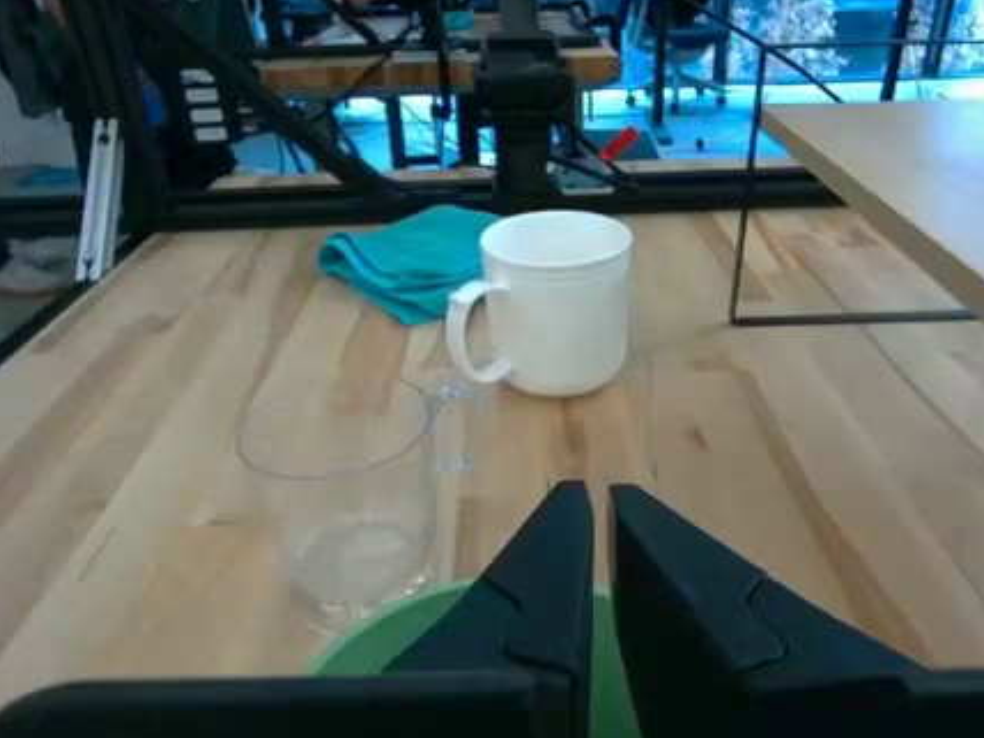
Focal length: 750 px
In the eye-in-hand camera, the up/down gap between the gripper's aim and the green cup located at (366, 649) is 45 mm down.
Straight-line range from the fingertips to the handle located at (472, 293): 296 mm.
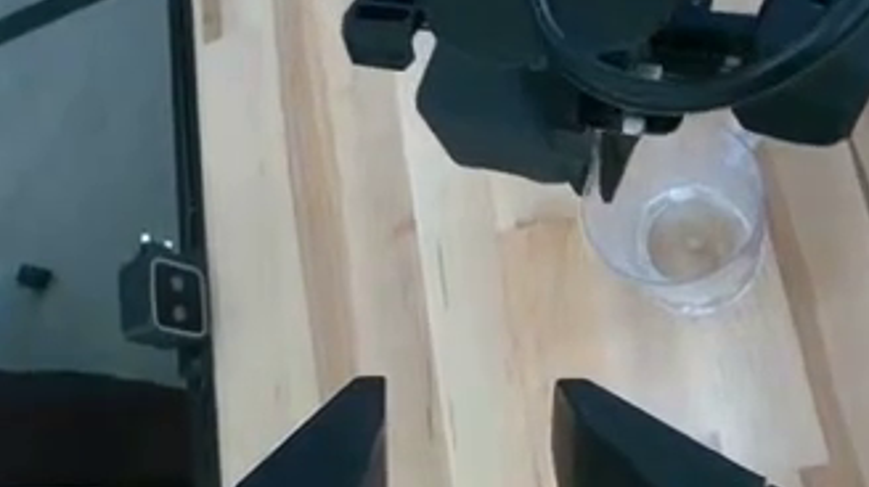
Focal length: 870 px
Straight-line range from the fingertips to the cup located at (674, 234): 345 mm.
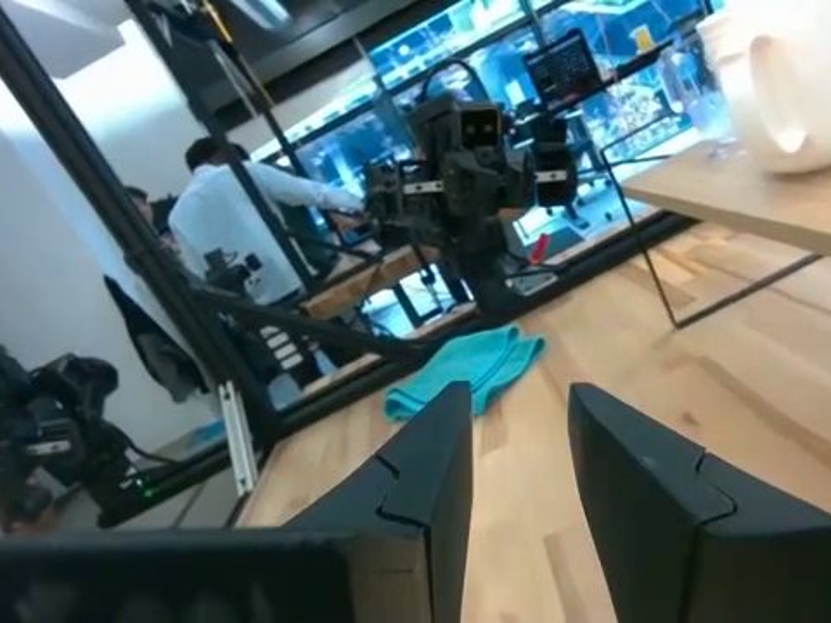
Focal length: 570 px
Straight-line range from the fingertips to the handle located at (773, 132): 218 mm.
